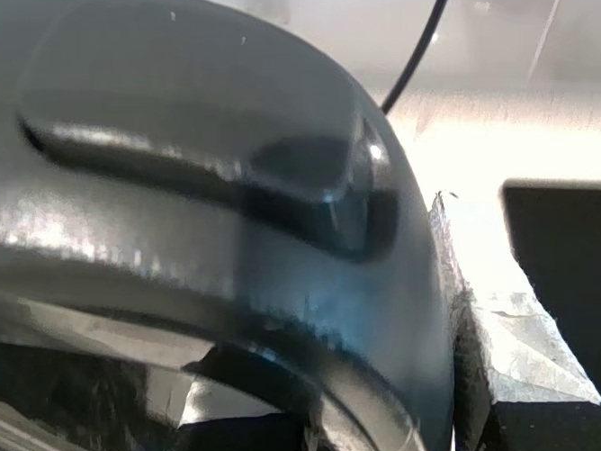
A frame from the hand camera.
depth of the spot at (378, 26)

42.4 cm

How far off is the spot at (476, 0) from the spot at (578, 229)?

19.8 cm

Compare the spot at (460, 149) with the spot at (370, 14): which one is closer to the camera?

the spot at (370, 14)

